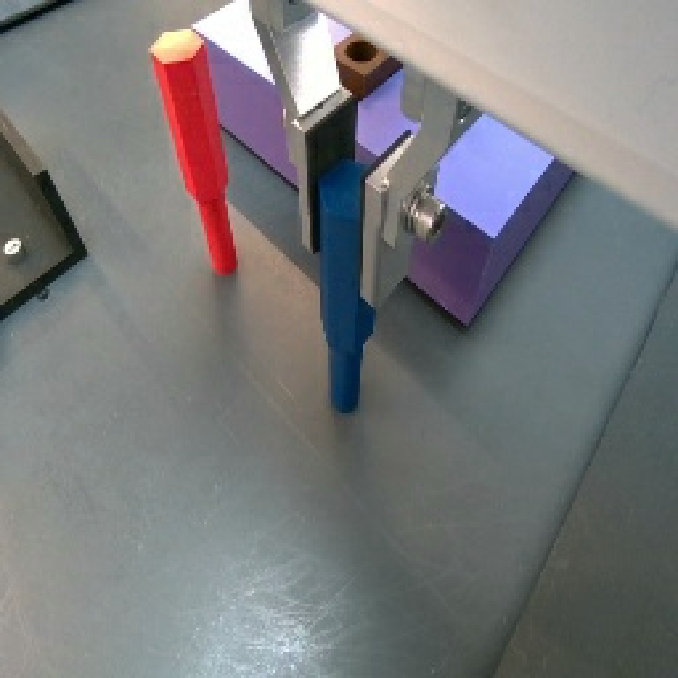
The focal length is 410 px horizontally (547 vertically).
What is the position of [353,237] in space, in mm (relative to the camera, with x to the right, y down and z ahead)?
(7, -24, 133)

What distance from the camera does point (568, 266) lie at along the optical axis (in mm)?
250

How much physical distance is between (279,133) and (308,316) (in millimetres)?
94

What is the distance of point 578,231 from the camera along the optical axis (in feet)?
0.863

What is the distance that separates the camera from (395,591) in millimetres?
171

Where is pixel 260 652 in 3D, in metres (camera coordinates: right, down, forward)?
(-0.028, 0.093, 0.161)

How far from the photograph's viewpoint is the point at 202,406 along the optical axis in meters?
0.210

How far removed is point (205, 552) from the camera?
17.8 centimetres

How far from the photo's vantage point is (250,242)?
261 mm

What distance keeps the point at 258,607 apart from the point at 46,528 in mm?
101

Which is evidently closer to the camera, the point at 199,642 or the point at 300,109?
the point at 300,109

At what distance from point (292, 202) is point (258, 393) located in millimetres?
111

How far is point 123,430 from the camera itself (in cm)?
20.4

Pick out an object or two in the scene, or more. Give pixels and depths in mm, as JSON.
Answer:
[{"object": "red peg", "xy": [197, 160], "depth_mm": 194}]

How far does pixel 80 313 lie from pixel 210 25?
0.544 ft

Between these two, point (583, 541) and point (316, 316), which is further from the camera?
point (316, 316)

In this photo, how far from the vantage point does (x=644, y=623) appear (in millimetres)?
132

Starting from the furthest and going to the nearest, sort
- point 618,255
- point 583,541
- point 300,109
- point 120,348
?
point 618,255 → point 120,348 → point 583,541 → point 300,109
